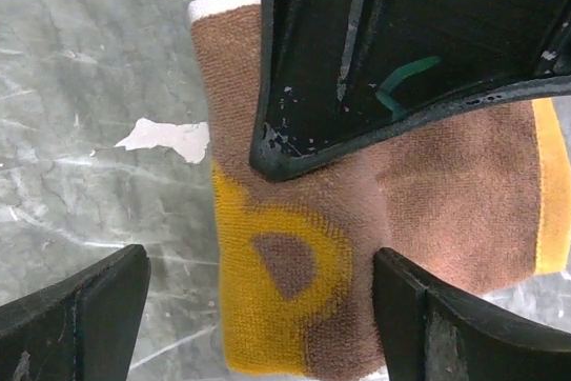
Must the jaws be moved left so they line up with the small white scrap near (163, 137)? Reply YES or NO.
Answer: YES
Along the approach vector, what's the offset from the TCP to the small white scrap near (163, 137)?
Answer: 4.9 centimeters
